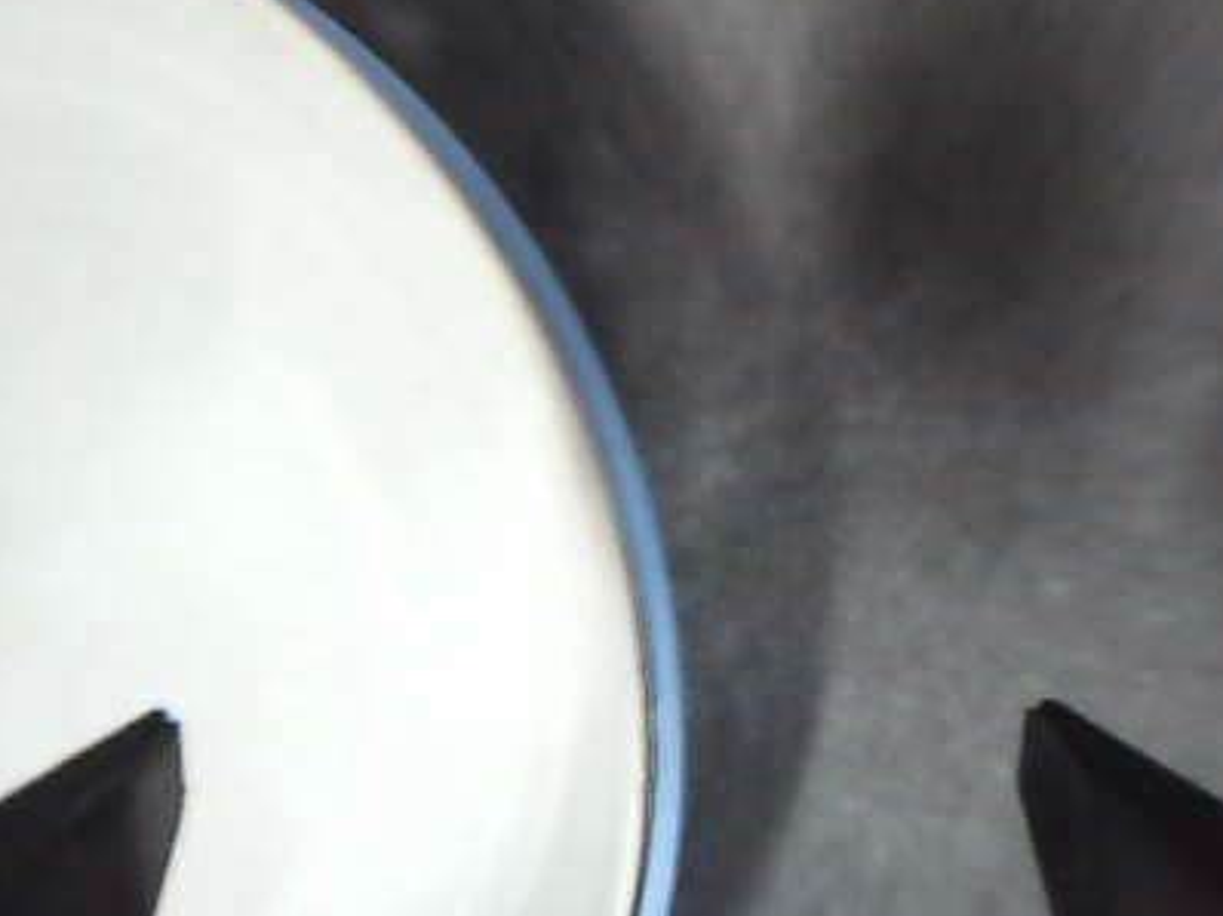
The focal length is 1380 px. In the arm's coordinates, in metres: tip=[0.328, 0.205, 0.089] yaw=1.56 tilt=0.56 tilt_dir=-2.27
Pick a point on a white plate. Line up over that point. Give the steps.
White plate: pixel (75, 376)
Where the gripper would land: (793, 651)
Gap right in the image ≈ -0.099 m
Gap up in the image ≈ 0.033 m
Image right, in the arm's axes = (cos(yaw), sin(yaw)) = (cos(1.56), sin(1.56)) = (0.011, 1.000)
Image up, in the arm's axes = (-sin(yaw), cos(yaw)) = (-1.000, 0.011)
Move = gap right · image right + gap up · image up = -0.099 · (0.011, 1.000) + 0.033 · (-1.000, 0.011) = (-0.034, -0.099) m
New position = tip + move = (0.328, 0.205) + (-0.034, -0.099) = (0.294, 0.106) m
Length of the move = √((-0.034)² + (-0.099)²) = 0.105 m
Lined up already (within 0.02 m)? 0.105 ≥ 0.02, so no
